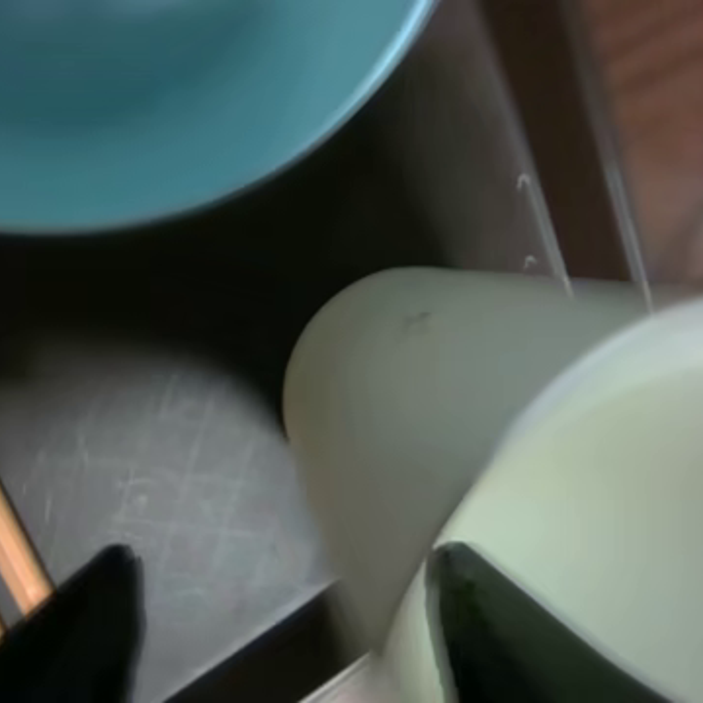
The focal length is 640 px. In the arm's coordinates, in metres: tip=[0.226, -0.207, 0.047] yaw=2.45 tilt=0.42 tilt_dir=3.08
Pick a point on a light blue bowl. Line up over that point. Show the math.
Light blue bowl: at (16, 116)
Going straight down, the gripper lands at: (195, 451)
Gap right in the image ≈ -0.033 m
Gap up in the image ≈ 0.070 m
Image right, in the arm's axes = (cos(yaw), sin(yaw)) = (cos(2.45), sin(2.45)) = (-0.770, 0.638)
Image up, in the arm's axes = (-sin(yaw), cos(yaw)) = (-0.638, -0.770)
Move = gap right × image right + gap up × image up = -0.033 × (-0.770, 0.638) + 0.070 × (-0.638, -0.770) = (-0.019, -0.075) m
New position = tip + move = (0.226, -0.207) + (-0.019, -0.075) = (0.207, -0.282) m
Length of the move = √((-0.019)² + (-0.075)²) = 0.077 m
Lined up before the move (within 0.02 m)? 0.077 ≥ 0.02, so no
